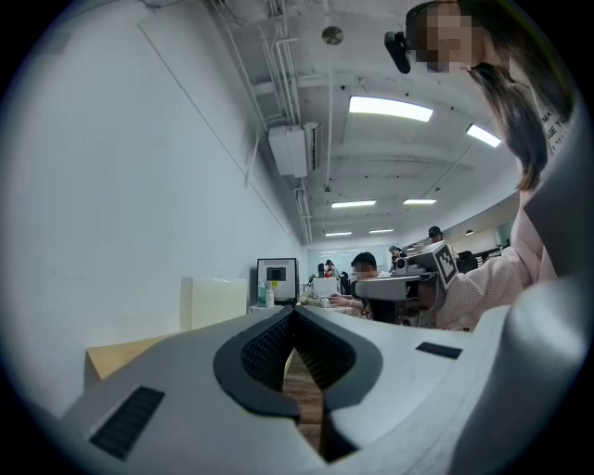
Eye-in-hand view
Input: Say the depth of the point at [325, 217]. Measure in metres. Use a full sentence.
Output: The camera is separated from the point at [325, 217] by 5.51 m.
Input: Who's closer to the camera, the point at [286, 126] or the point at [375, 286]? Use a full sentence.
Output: Comparing how far the point at [286, 126] and the point at [375, 286] are from the camera, the nearer is the point at [375, 286].
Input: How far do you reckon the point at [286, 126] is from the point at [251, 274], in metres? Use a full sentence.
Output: A straight line from the point at [286, 126] to the point at [251, 274] would be 1.98 m long.
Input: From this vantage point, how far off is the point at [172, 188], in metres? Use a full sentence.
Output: The camera is separated from the point at [172, 188] by 0.57 m.
